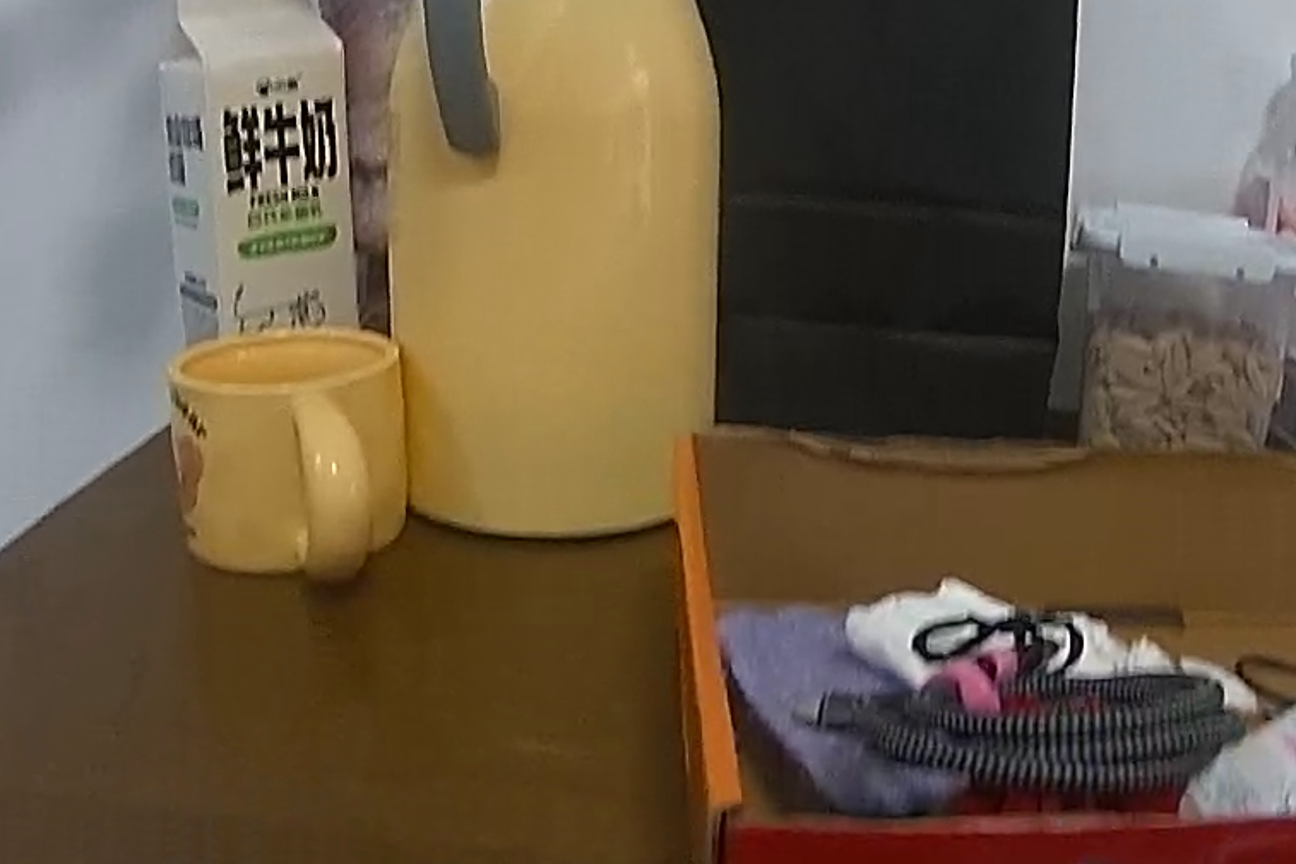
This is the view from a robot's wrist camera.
If this image were projected onto a thin screen and watched from in front of the screen, would the yellow mug appear to the right or left of the yellow thermos jug?
Left
To carry something from the yellow thermos jug over to the yellow mug, which direction in the camera image does the arm travel, left or right?
Left
